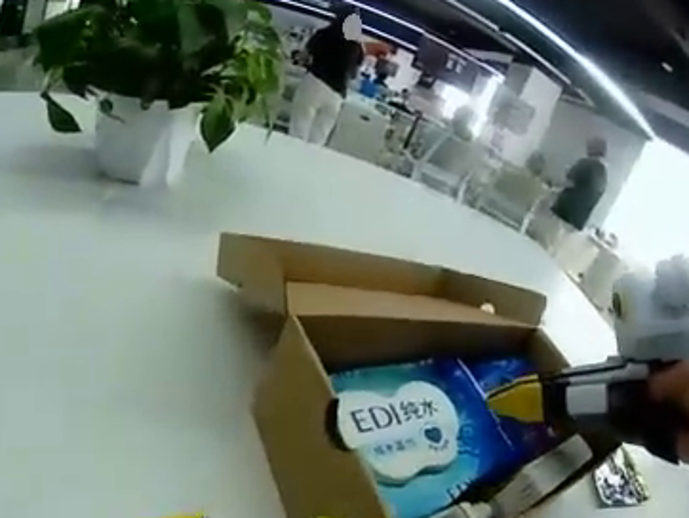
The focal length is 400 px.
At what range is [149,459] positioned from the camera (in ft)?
0.647

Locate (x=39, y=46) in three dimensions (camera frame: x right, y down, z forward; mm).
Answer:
(-302, -254, 296)

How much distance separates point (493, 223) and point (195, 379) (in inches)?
42.94

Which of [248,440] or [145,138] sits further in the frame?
[145,138]

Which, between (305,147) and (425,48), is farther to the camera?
(425,48)

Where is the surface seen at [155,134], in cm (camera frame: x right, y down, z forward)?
(-23.3, -17.1, 46.1)

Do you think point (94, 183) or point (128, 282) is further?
point (94, 183)

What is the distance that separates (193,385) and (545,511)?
34.1 cm

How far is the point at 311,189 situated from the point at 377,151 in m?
2.575

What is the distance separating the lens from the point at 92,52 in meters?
0.339

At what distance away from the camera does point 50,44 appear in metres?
0.299

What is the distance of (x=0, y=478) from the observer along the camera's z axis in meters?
0.136

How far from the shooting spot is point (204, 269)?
15.32 inches

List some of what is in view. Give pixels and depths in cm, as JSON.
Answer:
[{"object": "potted green plant", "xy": [157, 48], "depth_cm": 36.7}, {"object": "brown cardboard shoe box", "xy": [288, 410], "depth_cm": 22.1}]

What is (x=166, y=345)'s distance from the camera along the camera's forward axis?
0.924ft

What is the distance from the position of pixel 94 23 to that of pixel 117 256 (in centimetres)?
27.3

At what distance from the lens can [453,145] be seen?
269.6 cm

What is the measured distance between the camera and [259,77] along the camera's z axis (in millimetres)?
530
